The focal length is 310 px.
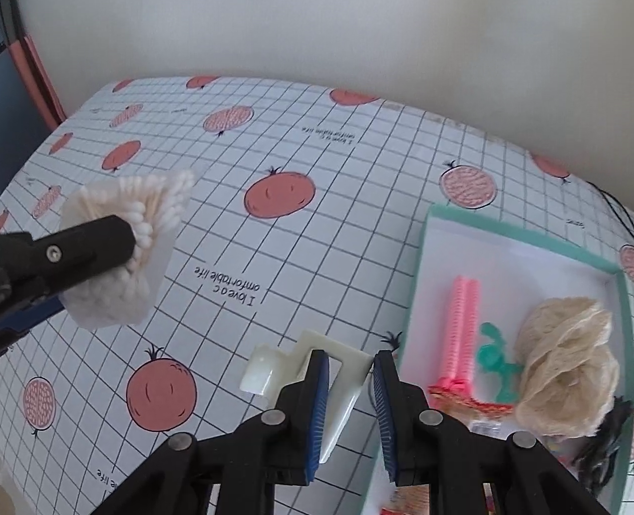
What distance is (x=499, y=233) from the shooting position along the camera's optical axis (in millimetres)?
245

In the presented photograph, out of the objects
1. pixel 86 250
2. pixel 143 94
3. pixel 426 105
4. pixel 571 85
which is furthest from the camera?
pixel 143 94

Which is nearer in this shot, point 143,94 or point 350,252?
point 350,252

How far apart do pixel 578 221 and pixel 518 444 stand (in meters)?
0.352

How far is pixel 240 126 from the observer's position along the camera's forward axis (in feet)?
1.245

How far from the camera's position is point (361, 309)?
23.8 cm

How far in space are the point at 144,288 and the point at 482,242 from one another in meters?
0.266

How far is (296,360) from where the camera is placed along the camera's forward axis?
5.01 inches

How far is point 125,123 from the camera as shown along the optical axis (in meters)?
0.440

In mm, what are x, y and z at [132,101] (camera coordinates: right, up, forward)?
(-381, 320, 488)

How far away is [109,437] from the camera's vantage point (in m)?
0.189

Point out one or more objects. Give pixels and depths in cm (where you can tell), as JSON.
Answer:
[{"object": "beige mesh puff", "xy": [567, 366]}, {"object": "white plastic clip", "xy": [342, 391], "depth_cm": 11.7}, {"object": "teal-rimmed box", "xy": [522, 246], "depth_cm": 24.2}]

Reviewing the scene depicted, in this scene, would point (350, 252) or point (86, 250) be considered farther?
point (350, 252)

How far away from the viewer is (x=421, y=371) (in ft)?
0.673

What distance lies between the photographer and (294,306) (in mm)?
243

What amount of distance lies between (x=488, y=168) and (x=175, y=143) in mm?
409

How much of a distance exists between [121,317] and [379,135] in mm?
335

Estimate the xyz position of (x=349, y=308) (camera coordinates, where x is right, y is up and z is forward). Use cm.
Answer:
(2.6, -4.0, 23.9)
